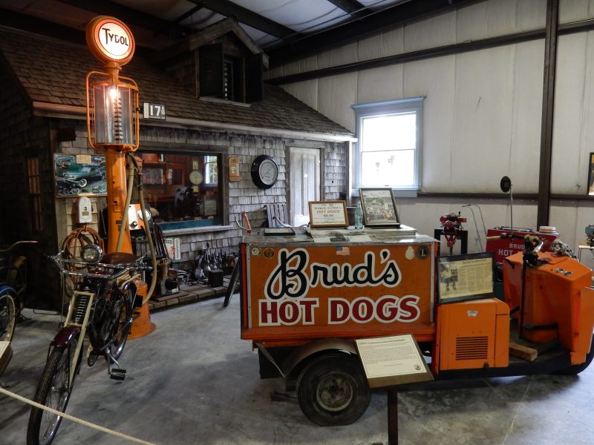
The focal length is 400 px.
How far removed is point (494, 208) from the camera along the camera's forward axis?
7891mm

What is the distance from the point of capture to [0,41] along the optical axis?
602cm

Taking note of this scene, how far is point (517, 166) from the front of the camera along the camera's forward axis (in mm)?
7602

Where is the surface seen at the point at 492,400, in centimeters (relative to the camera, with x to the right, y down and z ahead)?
(159, 144, 325)

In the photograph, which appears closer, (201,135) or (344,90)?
(201,135)

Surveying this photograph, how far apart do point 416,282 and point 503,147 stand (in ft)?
19.4

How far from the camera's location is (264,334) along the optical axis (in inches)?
118

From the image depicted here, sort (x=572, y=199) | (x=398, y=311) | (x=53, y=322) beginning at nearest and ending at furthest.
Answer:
(x=398, y=311) → (x=53, y=322) → (x=572, y=199)

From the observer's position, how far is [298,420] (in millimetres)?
3018

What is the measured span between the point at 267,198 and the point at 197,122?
2266 millimetres

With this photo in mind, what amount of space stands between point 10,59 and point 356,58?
708cm

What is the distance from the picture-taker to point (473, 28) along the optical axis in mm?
7949

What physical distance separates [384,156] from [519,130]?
292cm

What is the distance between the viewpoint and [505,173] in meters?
7.75

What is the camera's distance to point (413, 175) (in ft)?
29.7

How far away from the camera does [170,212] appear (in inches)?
271

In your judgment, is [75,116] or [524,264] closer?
[524,264]

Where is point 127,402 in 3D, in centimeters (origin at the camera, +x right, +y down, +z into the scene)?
(-139, 147, 327)

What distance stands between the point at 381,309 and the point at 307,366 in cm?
70

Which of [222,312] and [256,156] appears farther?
[256,156]

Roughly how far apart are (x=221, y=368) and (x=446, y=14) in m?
8.16

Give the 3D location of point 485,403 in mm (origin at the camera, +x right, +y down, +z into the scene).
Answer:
(1515, 1449, 3211)

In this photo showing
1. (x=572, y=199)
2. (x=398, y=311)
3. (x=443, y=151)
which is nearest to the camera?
(x=398, y=311)
